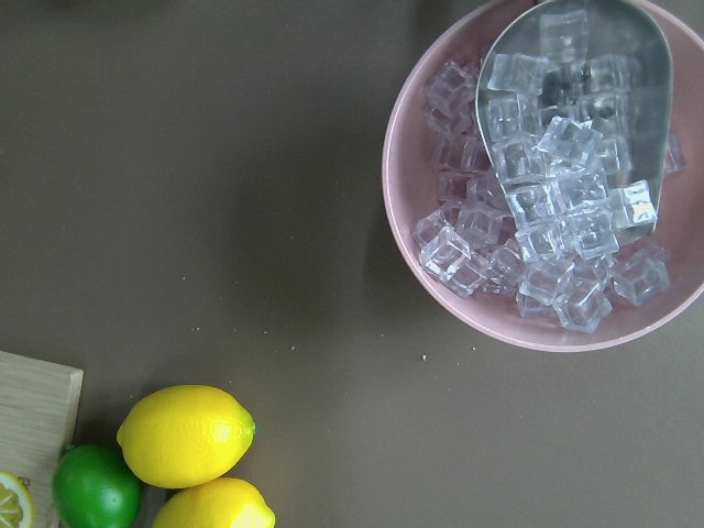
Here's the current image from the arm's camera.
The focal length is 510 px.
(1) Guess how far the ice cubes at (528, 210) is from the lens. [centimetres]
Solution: Around 29.2 centimetres
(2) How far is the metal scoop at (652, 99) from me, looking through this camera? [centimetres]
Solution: Around 27.7 centimetres
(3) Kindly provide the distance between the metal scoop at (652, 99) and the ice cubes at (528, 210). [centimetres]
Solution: Around 8.8 centimetres
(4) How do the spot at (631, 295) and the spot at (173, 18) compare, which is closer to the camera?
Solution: The spot at (631, 295)
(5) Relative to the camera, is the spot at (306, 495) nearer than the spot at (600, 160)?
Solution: No
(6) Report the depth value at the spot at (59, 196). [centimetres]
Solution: Around 38.7 centimetres
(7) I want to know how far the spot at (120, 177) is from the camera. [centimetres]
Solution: Around 38.5 centimetres
